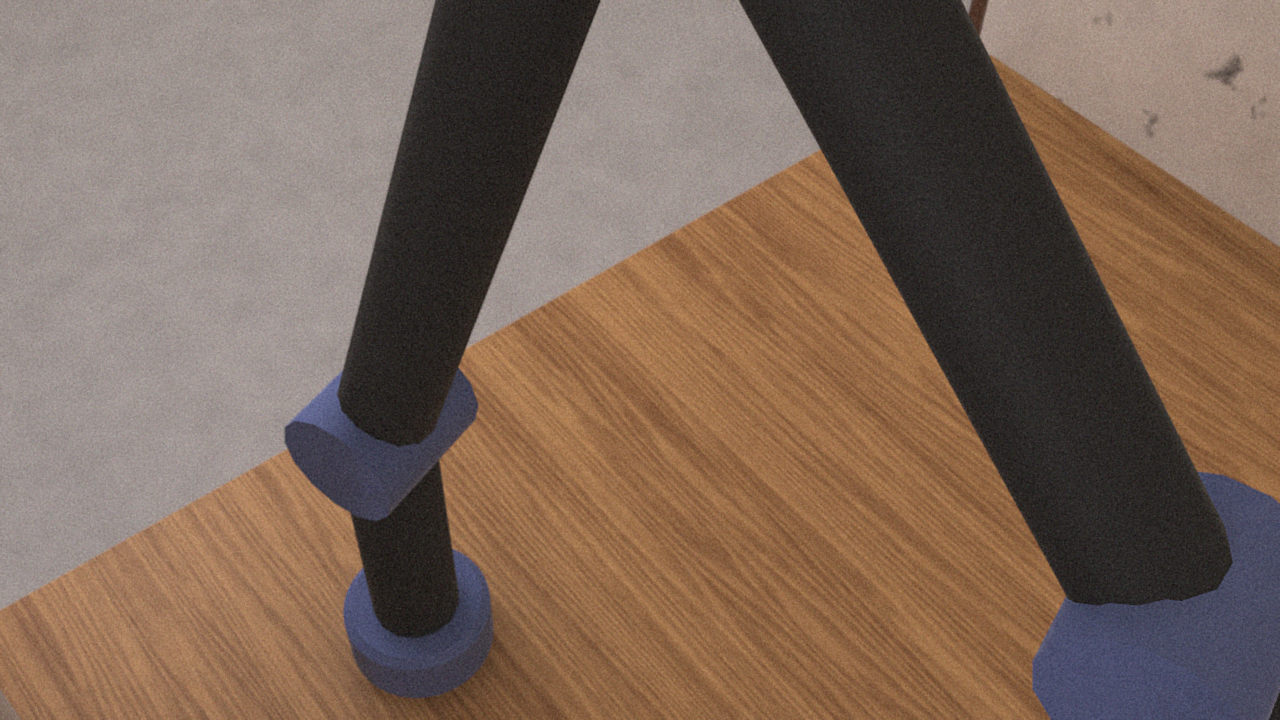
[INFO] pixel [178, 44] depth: 202.7 cm.
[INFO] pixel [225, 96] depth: 195.7 cm.
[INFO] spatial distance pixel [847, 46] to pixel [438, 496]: 36.5 cm.
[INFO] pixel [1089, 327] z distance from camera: 31.7 cm.
